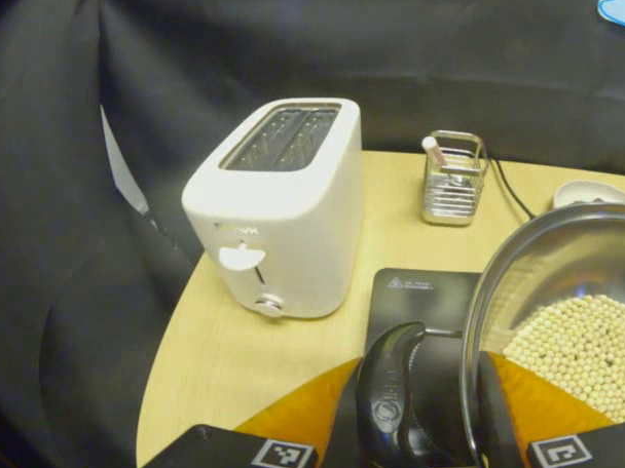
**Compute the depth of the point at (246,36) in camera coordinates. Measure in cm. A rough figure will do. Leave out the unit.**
46

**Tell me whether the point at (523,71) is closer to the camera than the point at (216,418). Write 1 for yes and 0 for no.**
0

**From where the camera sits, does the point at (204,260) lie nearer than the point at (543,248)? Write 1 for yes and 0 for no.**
0

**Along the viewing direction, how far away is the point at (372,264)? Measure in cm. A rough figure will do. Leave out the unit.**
41

